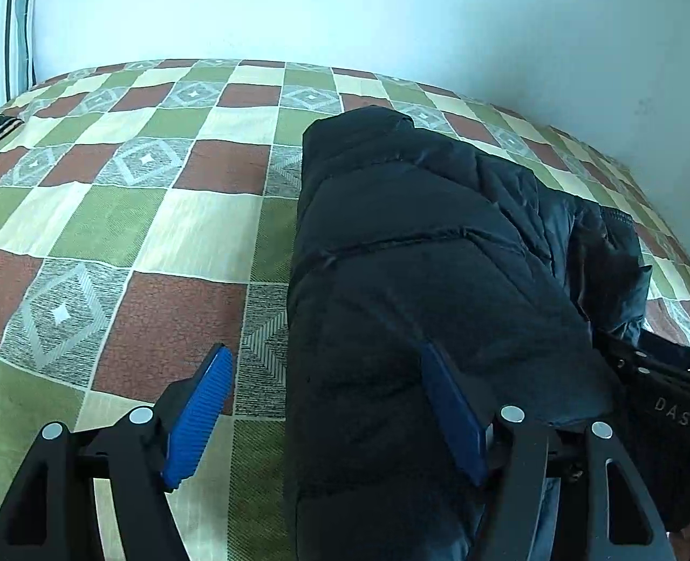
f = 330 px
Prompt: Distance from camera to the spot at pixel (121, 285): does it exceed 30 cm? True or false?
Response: False

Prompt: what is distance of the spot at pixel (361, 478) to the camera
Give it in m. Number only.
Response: 0.085

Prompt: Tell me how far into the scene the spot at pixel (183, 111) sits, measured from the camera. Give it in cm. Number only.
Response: 41.9

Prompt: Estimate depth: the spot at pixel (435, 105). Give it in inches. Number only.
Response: 23.5

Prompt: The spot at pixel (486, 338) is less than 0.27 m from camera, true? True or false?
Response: True

